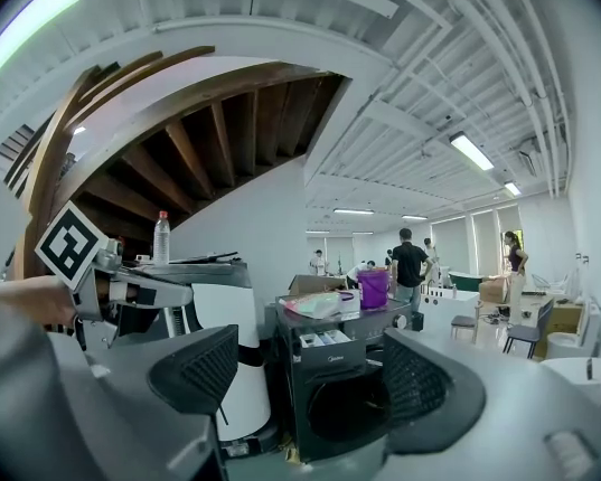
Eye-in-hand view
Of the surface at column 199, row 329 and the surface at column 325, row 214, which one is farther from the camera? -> surface at column 325, row 214
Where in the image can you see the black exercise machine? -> no black exercise machine visible
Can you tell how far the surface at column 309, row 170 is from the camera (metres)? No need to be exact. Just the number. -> 2.4
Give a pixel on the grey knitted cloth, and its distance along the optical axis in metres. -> grey knitted cloth not found
